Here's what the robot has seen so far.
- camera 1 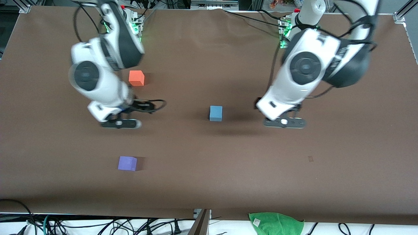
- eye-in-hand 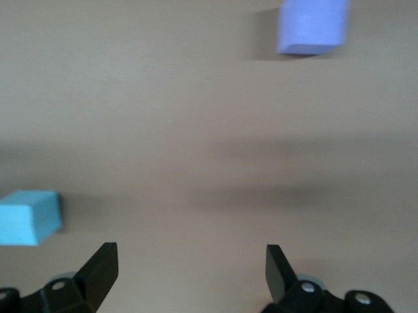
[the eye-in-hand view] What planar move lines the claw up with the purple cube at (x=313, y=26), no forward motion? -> Shift 13.1 cm right and 19.5 cm up.
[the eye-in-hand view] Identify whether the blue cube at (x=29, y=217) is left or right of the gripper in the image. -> For the blue cube at (x=29, y=217), it's left.
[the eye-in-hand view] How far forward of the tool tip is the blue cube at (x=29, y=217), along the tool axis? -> About 18.5 cm along the axis.
